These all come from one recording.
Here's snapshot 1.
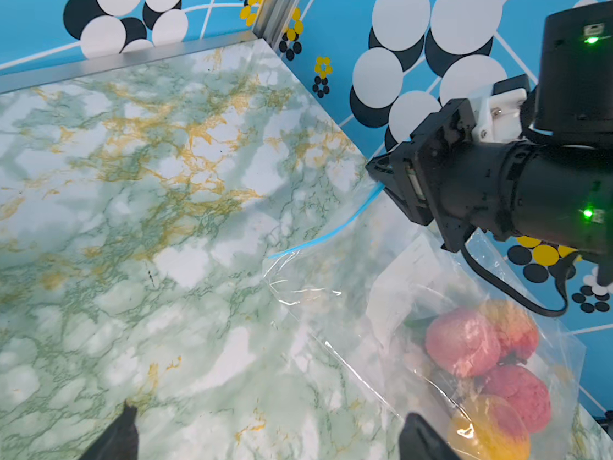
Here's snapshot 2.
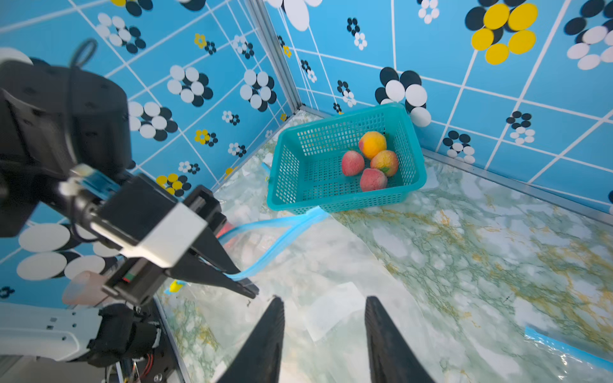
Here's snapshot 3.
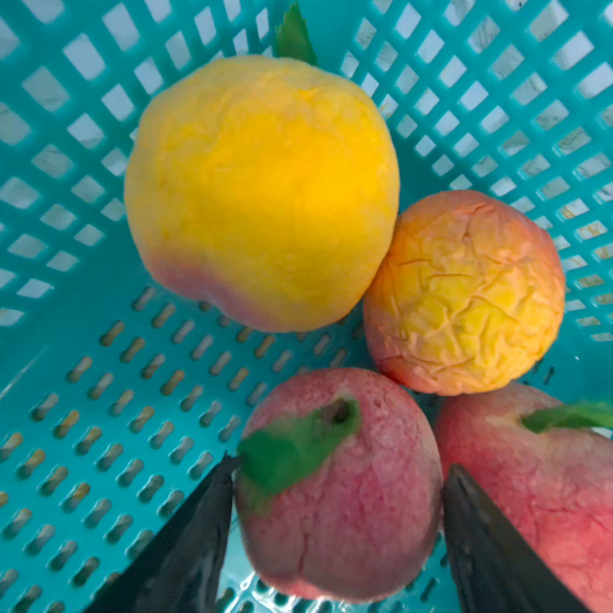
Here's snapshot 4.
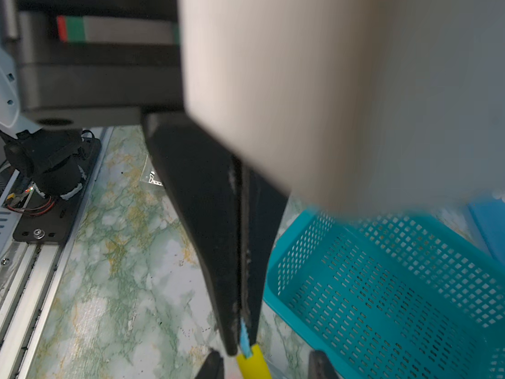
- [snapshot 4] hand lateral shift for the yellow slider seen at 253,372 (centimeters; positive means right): -0.2
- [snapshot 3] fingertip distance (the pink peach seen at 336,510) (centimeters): 1.3
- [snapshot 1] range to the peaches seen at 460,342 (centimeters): 37.3
